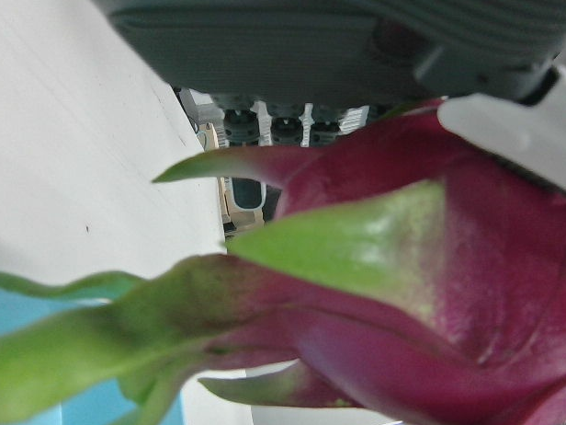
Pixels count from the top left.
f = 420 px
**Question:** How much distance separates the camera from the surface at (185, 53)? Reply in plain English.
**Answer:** It's roughly 9.3cm from the lens.

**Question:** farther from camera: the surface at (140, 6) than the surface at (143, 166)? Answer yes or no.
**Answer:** No

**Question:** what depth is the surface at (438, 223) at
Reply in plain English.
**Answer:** About 9.7cm.

